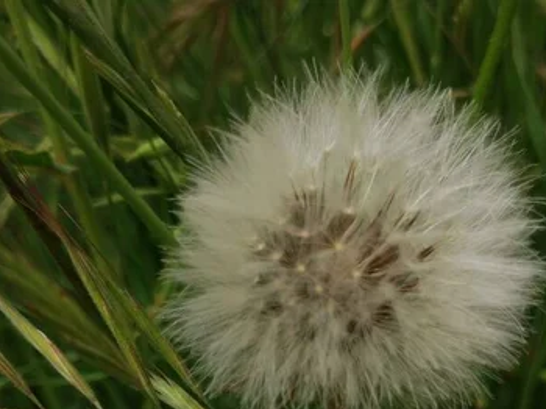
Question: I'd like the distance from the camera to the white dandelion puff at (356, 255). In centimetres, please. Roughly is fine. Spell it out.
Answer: seventeen centimetres

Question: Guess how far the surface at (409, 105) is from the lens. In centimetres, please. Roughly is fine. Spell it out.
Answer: eighteen centimetres

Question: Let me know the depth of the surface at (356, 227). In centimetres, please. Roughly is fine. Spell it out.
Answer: eighteen centimetres

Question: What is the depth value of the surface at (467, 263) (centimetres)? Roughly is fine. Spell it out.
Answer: seventeen centimetres

